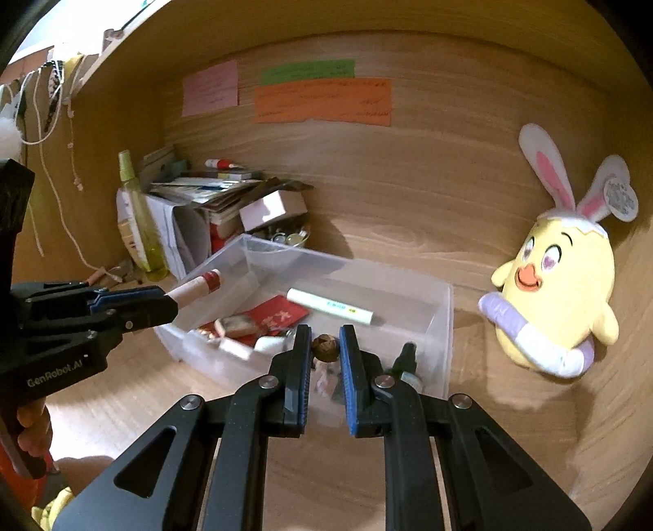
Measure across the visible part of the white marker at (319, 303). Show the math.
Physical size ≈ 10.8 cm
Endpoints: (287, 294), (371, 319)
Size in the image = √((371 − 287)² + (319 − 294)²) = 88 px
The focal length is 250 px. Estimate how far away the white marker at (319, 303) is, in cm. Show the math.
Depth = focal length × physical size ÷ size in the image = 250 × 10.8 ÷ 88 = 30.7 cm
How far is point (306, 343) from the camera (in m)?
0.10
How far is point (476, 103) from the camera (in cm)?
20.8
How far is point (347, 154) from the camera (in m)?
0.32
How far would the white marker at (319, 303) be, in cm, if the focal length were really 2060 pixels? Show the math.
Depth = focal length × physical size ÷ size in the image = 2060 × 10.8 ÷ 88 = 252.8 cm
